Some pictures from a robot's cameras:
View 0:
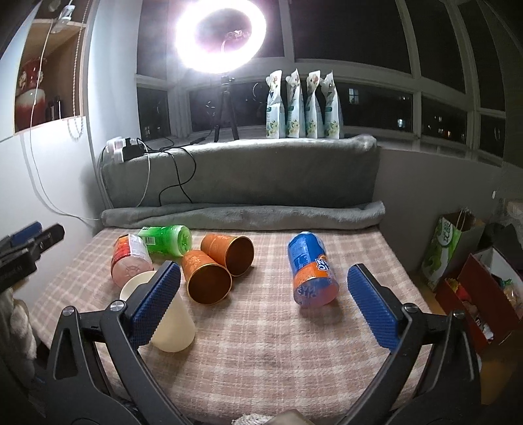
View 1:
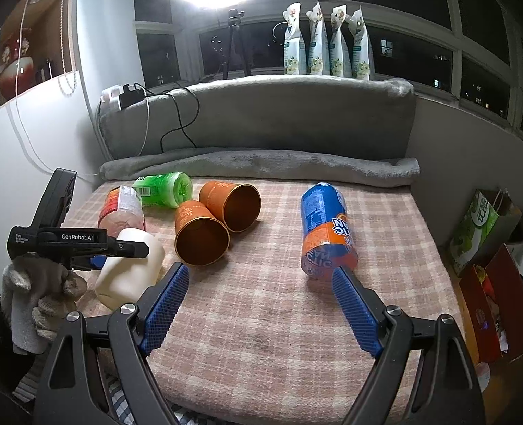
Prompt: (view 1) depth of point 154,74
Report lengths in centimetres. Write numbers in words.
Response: Seventy-eight centimetres

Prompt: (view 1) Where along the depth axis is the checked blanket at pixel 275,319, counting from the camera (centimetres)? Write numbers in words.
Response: Twenty centimetres

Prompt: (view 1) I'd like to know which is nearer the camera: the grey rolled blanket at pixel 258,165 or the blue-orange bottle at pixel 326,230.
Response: The blue-orange bottle

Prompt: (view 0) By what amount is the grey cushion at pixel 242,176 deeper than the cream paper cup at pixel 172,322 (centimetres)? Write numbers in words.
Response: Twenty-nine centimetres

